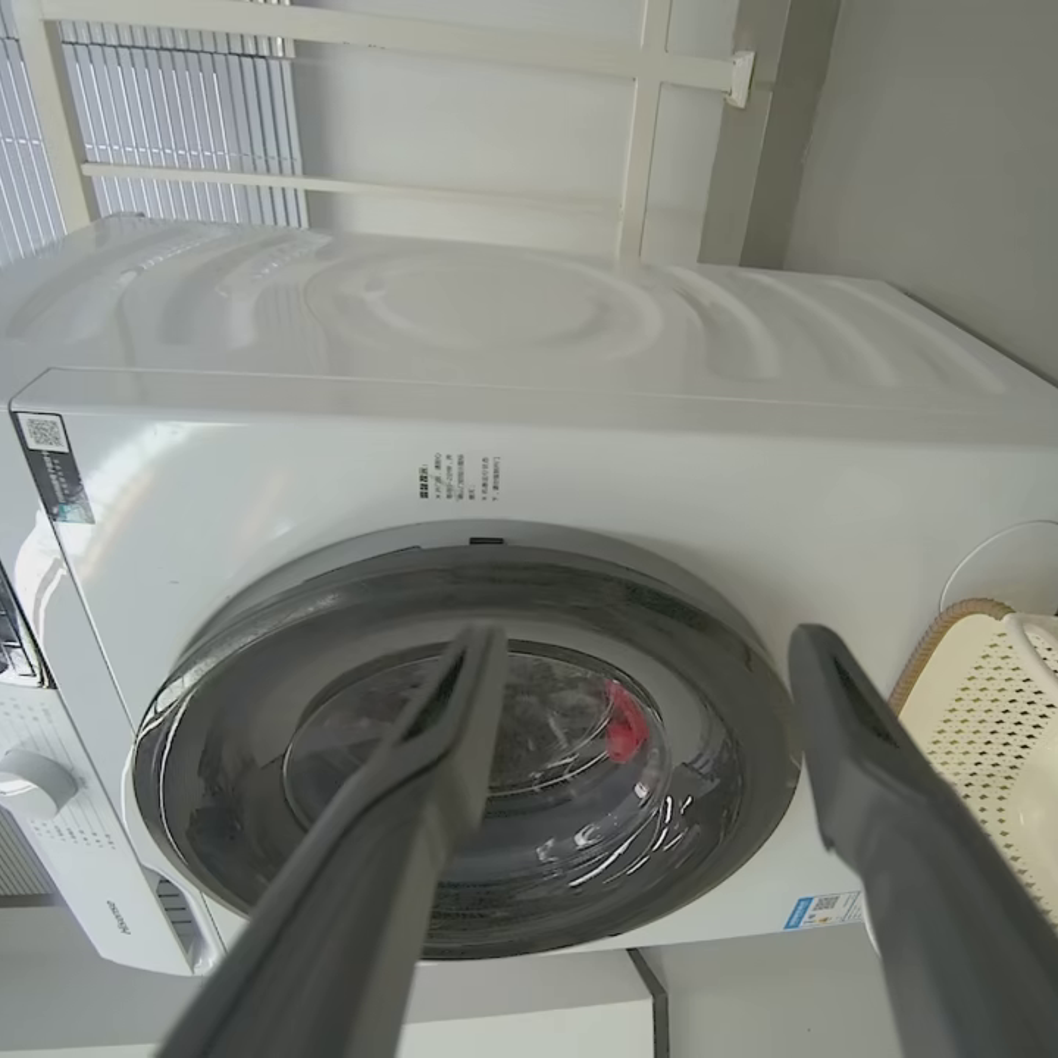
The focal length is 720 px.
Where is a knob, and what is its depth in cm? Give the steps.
Position in the image: (28, 781)
Opposite edges: (3, 758), (57, 812)
Size in pixels = √((57 − 3)² + (812 − 758)²) = 76 px
Actual size ≈ 5.5 cm
Distance from the camera = focal length × actual size ÷ size in pixels = 720 × 5.5 ÷ 76 = 52.1 cm
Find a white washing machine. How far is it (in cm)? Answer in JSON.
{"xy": [224, 453], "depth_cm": 41.0}
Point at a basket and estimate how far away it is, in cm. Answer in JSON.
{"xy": [1014, 703], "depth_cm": 58.0}
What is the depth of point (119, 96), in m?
1.105
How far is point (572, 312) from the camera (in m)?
0.643
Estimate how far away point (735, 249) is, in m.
1.212
